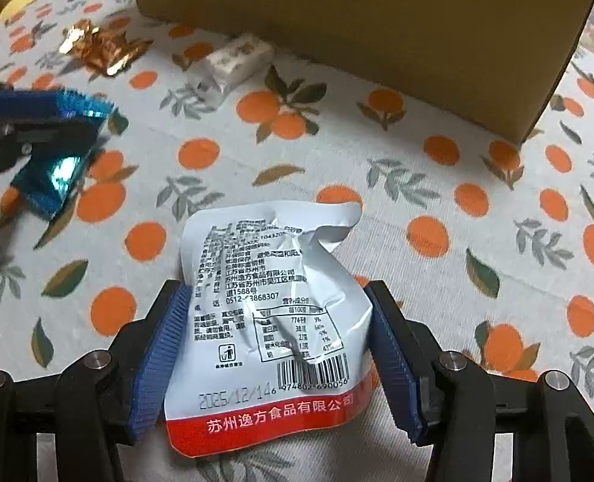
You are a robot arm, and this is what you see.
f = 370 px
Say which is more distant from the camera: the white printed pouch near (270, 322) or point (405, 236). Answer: point (405, 236)
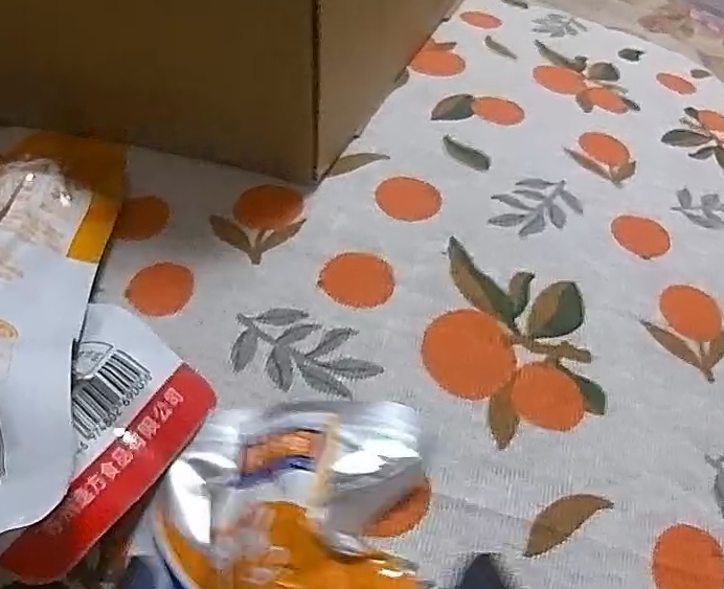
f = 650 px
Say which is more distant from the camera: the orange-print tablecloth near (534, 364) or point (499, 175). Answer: point (499, 175)
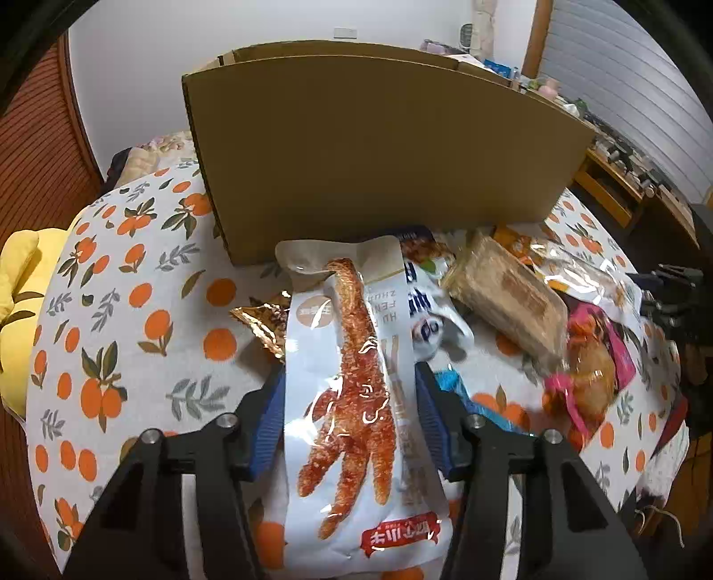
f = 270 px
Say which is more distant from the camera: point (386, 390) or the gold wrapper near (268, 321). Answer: the gold wrapper near (268, 321)
